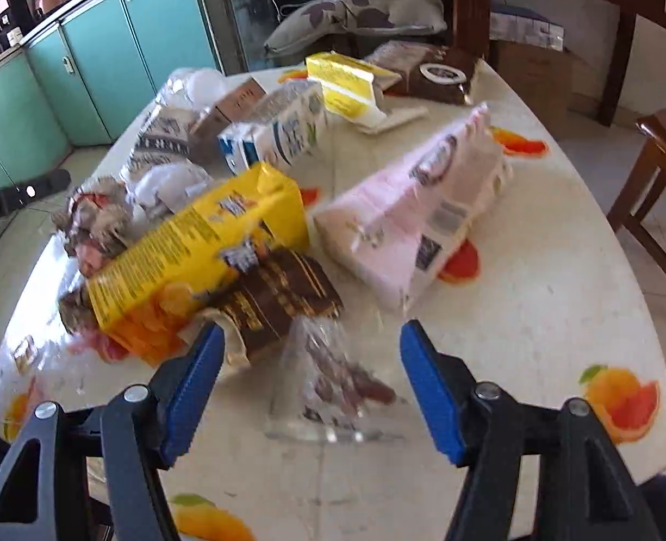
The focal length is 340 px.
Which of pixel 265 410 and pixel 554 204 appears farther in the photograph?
pixel 554 204

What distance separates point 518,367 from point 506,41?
3.507 ft

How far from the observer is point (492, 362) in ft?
0.544

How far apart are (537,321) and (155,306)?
21.5cm

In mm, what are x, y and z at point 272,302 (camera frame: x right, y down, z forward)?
(-31, 17, 172)

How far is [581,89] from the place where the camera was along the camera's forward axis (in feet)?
3.341

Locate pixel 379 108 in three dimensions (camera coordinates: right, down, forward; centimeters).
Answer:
(4.7, -15.7, 29.8)

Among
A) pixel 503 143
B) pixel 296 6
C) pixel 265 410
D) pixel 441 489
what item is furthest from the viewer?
pixel 296 6

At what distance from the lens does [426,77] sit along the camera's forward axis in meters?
0.313

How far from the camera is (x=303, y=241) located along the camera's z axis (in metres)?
0.206

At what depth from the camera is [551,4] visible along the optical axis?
0.778 meters

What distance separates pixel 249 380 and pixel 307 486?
66 mm

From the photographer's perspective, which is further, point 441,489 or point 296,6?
point 296,6

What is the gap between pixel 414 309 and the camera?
191mm

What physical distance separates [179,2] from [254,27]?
32.0 cm

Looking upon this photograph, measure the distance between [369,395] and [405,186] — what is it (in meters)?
0.115

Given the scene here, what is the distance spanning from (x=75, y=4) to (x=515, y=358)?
1558 millimetres

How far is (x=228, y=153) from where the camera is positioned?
0.795 feet

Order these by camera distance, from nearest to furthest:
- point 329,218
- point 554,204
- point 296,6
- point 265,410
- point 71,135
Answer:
point 265,410 < point 329,218 < point 554,204 < point 296,6 < point 71,135

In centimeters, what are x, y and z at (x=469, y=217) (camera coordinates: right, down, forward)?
(9.0, -3.3, 20.5)

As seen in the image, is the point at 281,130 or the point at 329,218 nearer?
the point at 329,218

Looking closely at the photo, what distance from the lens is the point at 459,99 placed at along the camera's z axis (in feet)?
1.011

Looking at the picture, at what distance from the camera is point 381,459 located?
14.4 cm
